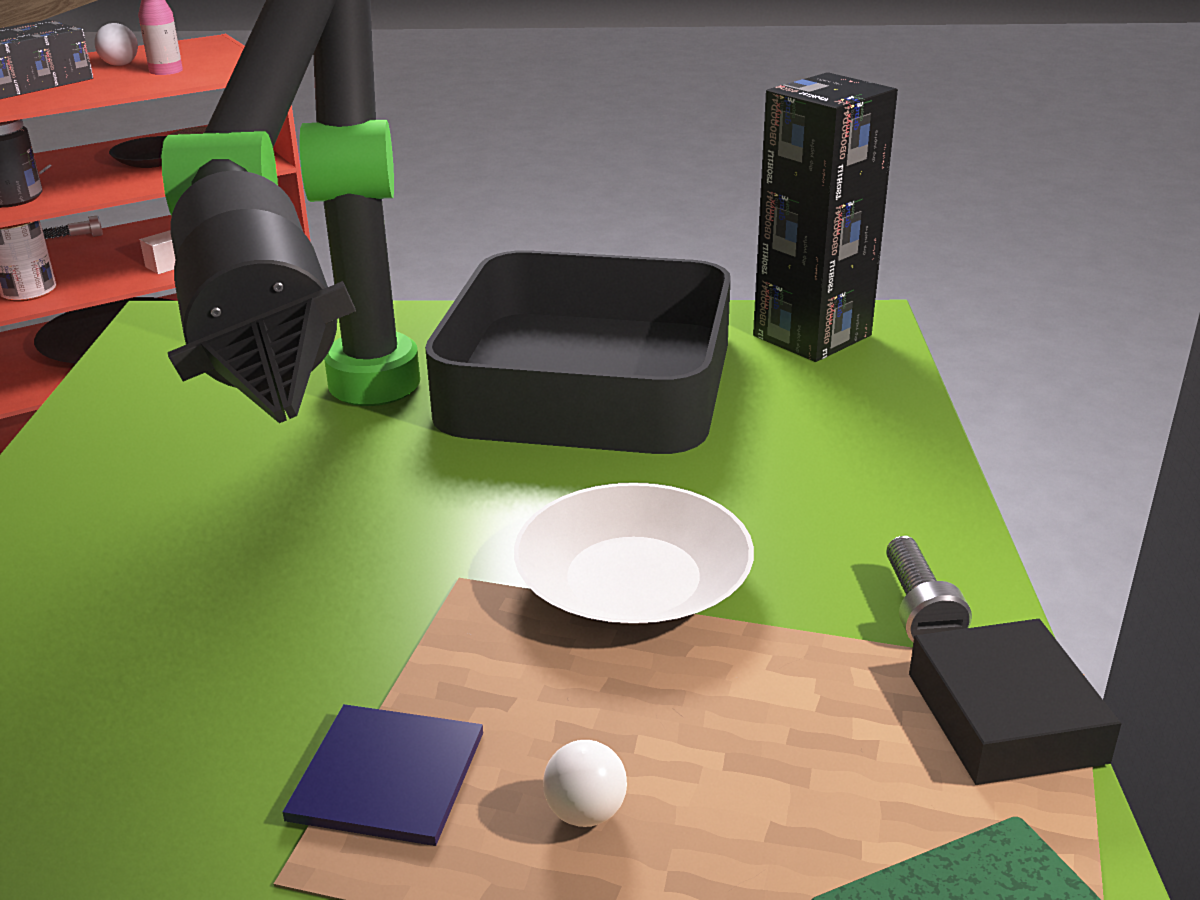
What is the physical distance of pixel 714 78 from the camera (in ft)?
13.758

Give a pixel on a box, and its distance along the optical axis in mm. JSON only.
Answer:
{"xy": [1012, 701], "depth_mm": 647}

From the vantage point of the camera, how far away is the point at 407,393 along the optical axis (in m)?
0.996

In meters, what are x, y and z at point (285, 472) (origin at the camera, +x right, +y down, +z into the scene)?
(-0.225, 0.016, 0.907)

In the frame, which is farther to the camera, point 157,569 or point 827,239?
point 827,239

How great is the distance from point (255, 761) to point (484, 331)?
510 millimetres

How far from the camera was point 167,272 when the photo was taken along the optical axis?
71.44 inches

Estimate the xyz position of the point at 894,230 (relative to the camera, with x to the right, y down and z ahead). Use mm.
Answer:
(697, -519, 3001)

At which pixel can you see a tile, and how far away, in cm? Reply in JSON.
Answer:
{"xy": [385, 774], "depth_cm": 64.0}

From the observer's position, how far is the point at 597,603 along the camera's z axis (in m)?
0.762

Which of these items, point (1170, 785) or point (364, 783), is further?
point (1170, 785)

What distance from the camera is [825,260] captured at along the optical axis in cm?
99.6

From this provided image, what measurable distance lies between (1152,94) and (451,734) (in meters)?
3.959

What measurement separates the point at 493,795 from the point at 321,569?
0.231 metres

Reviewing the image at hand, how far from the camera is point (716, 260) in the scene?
2859 mm

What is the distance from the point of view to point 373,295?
956 millimetres

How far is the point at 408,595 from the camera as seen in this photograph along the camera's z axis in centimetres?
78.1

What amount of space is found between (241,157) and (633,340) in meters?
0.393

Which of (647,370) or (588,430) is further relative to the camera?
(647,370)
